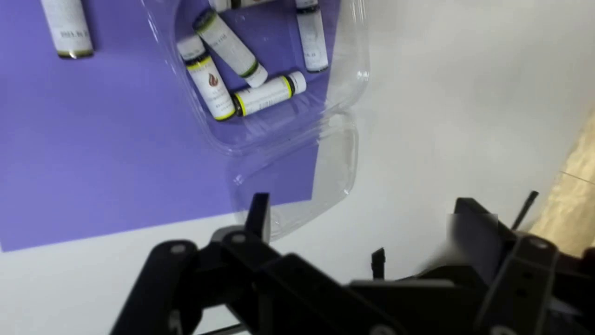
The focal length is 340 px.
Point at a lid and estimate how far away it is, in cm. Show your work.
Location: (331, 138)
Edge pixels: (233, 208), (357, 152)
Span in the image = sqrt((357 - 233)^2 + (208 - 152)^2) = 136 px
Real span ≈ 18.5 cm
Distance = focal length * real span / span in the image = 340 * 18.5 / 136 = 46.2 cm
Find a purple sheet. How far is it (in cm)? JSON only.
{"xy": [112, 168], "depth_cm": 32.1}
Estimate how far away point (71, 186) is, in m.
0.31
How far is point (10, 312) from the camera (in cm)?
32.9
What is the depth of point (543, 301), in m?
0.08
